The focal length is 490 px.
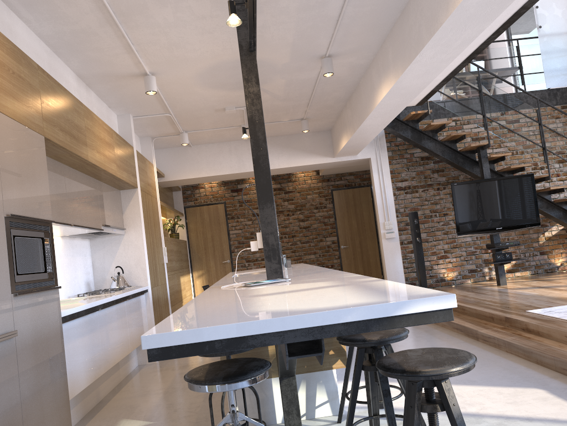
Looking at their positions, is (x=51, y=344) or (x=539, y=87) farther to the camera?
(x=539, y=87)

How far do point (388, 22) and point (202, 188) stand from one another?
5854 millimetres

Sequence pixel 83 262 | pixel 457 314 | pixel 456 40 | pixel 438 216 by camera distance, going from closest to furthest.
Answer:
pixel 456 40 < pixel 83 262 < pixel 457 314 < pixel 438 216

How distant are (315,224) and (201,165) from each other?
2780 mm

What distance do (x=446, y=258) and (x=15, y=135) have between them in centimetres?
652

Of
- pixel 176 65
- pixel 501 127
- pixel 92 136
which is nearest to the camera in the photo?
pixel 92 136

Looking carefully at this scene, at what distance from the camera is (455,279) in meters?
7.73

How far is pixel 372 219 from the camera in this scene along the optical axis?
9.49 m

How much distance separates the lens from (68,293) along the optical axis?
15.7ft

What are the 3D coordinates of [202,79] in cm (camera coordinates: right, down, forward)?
(-80, -141, 490)

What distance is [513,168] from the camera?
7145mm

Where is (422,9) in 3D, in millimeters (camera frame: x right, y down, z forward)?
(1004, -1527, 3553)

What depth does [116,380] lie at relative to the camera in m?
4.67

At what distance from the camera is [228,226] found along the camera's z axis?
9.35 m

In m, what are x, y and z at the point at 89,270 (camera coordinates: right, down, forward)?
(-2.16, 0.55, 5.47)

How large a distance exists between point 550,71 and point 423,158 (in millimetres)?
2549

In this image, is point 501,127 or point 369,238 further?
point 369,238

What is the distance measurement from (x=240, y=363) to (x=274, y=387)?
1.18 meters

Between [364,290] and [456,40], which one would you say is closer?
[364,290]

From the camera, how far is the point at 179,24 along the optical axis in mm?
3715

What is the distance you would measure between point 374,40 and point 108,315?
11.1ft

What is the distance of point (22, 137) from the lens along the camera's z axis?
9.34ft

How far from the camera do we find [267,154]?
299cm
